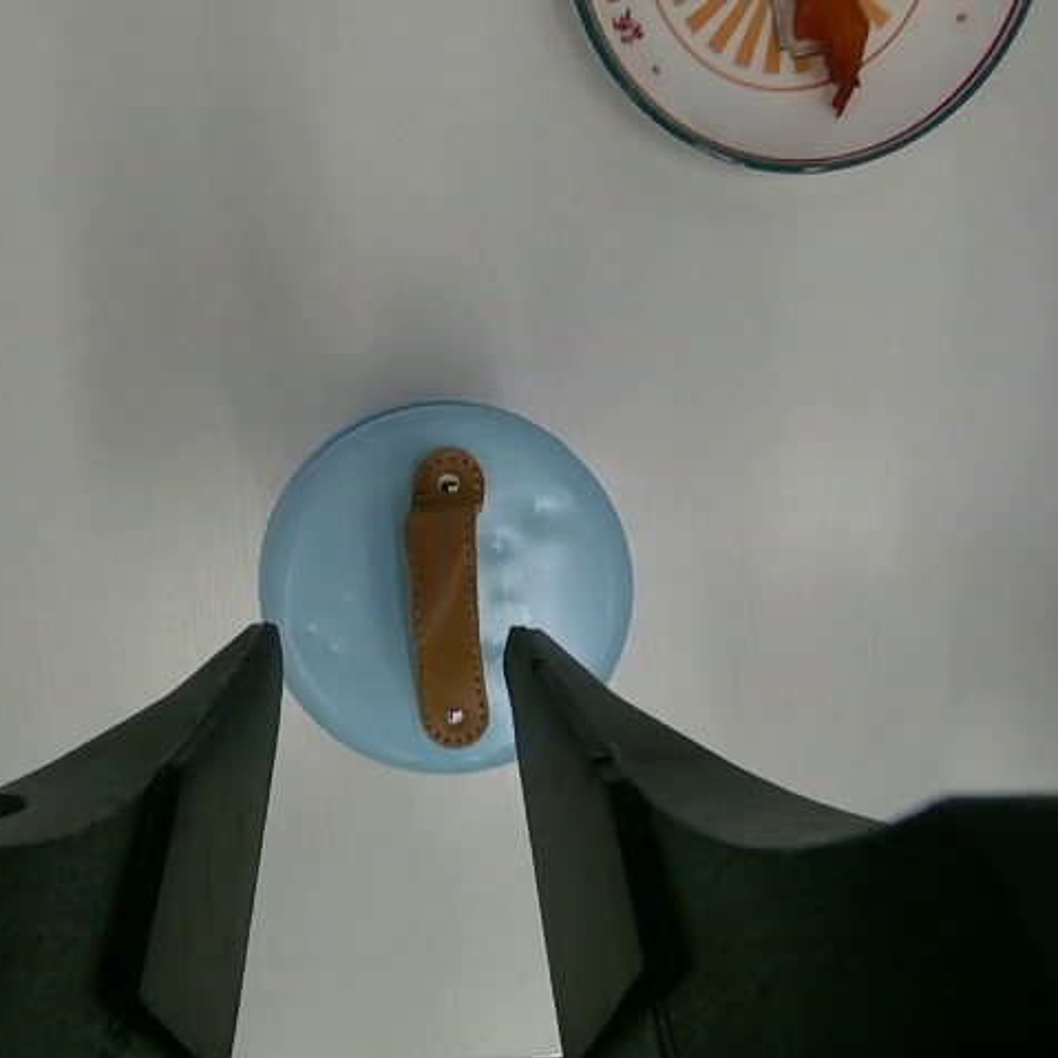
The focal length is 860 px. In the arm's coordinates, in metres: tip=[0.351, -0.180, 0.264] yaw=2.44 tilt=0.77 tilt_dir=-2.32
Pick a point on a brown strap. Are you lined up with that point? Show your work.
Brown strap: pixel (449, 487)
Where the gripper would land if lowered vertically: (389, 580)
Offset right in the picture ~ 0.016 m
Offset up in the picture ~ 0.025 m
Picture right, in the arm's axes = (cos(yaw), sin(yaw)) = (cos(2.44), sin(2.44)) = (-0.764, 0.645)
Picture up, in the arm's axes = (-sin(yaw), cos(yaw)) = (-0.645, -0.764)
Move = offset right * picture right + offset up * picture up = 0.016 * (-0.764, 0.645) + 0.025 * (-0.645, -0.764) = (-0.028, -0.009) m
Target = tip + move = (0.351, -0.180) + (-0.028, -0.009) = (0.323, -0.189) m
Distance to move = sqrt((-0.028)**2 + (-0.009)**2) = 0.029 m
Lined up (within 0.02 m)? 0.029 >= 0.02, so no
